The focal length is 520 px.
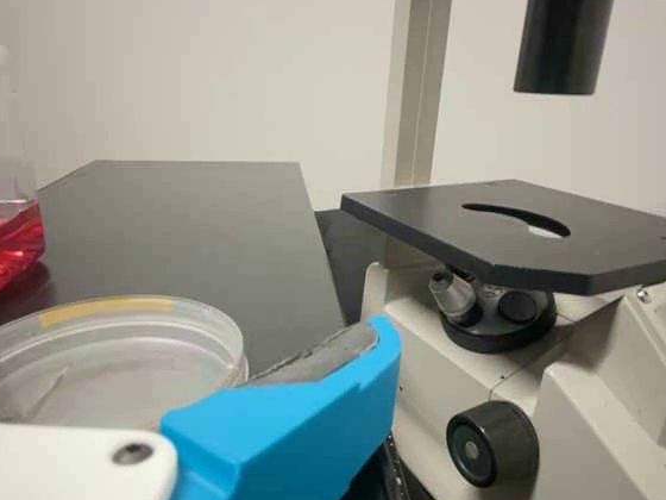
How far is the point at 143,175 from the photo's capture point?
562 mm

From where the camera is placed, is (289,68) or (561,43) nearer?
(561,43)

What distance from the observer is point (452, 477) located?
1.152 ft

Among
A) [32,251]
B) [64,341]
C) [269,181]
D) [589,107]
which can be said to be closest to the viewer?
[64,341]

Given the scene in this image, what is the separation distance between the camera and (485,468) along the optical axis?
28.6 cm

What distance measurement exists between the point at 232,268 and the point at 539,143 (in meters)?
0.964

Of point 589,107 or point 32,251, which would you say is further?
point 589,107

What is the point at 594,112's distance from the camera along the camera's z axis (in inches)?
42.83

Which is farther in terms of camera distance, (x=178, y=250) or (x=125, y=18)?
(x=125, y=18)

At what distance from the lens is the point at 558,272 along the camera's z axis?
0.256m

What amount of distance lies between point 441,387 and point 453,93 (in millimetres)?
829

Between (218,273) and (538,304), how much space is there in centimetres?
20.9

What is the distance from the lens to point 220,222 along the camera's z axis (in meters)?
0.402

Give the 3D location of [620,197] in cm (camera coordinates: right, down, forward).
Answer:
(62.3, -11.4, 115.0)

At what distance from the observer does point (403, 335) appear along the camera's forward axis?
0.398 meters

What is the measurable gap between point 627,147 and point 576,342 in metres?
0.982

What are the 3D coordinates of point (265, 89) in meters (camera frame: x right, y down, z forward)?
(-0.135, -0.320, 1.047)

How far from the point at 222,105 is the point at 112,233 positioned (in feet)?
2.425

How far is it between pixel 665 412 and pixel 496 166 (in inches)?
36.25

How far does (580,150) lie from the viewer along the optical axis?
3.655ft

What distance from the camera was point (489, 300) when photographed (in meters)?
0.355

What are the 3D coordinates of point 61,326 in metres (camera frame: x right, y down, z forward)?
(-0.108, 0.031, 0.205)

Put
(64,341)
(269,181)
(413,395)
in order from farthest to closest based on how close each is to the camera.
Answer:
1. (269,181)
2. (413,395)
3. (64,341)
